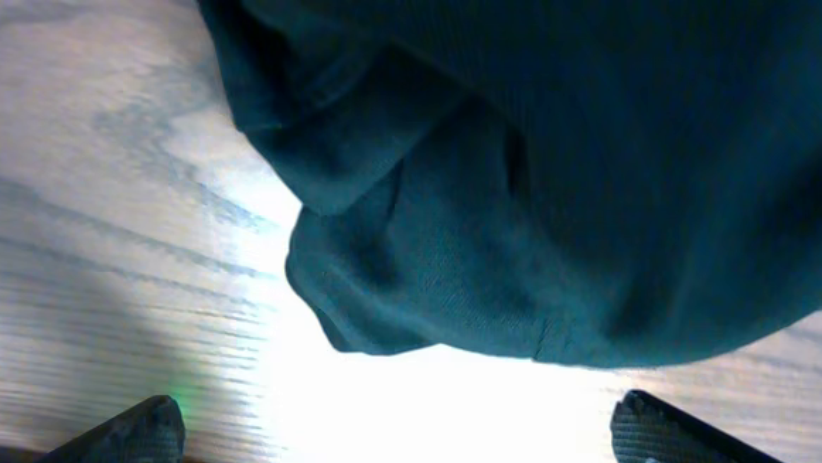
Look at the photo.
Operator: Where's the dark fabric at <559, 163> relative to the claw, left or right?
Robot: Right
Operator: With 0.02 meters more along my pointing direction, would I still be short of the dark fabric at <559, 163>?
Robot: Yes
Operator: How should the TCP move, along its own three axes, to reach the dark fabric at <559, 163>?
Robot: Right: 0.047 meters / up: 0.038 meters / forward: 0.060 meters
